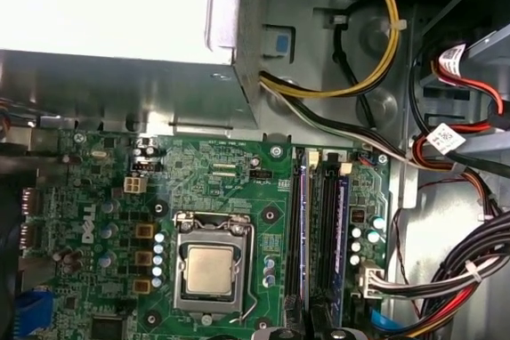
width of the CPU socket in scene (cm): 5
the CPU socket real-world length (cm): 7
